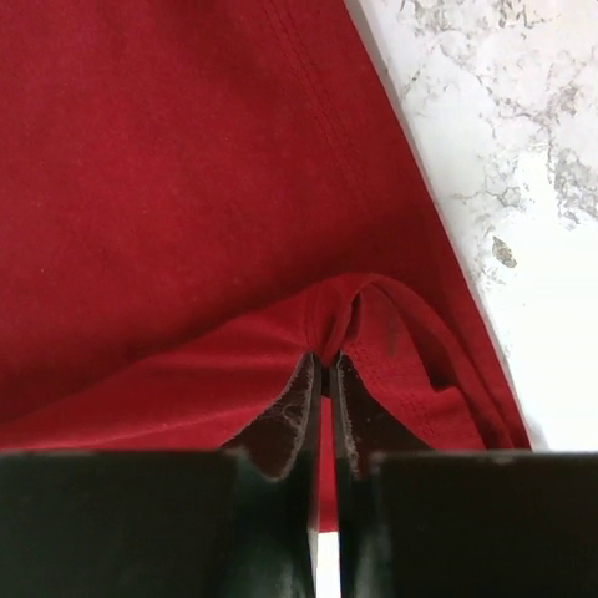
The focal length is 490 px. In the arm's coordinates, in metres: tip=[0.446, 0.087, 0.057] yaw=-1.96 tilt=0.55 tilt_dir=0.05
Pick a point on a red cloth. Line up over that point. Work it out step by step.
Red cloth: at (162, 171)
Where the gripper would land: (345, 331)
Gap right in the picture ≈ -0.074 m
Gap up in the picture ≈ 0.053 m
Picture right, in the arm's axes = (cos(yaw), sin(yaw)) = (cos(-1.96), sin(-1.96)) = (-0.379, -0.925)
Picture up, in the arm's axes = (-sin(yaw), cos(yaw)) = (0.925, -0.379)
Move = gap right · picture right + gap up · picture up = -0.074 · (-0.379, -0.925) + 0.053 · (0.925, -0.379) = (0.077, 0.048) m
Target = tip + move = (0.446, 0.087) + (0.077, 0.048) = (0.523, 0.135) m
Length of the move = √(0.077² + 0.048²) = 0.091 m
Already lined up (within 0.02 m)? 0.091 ≥ 0.02, so no
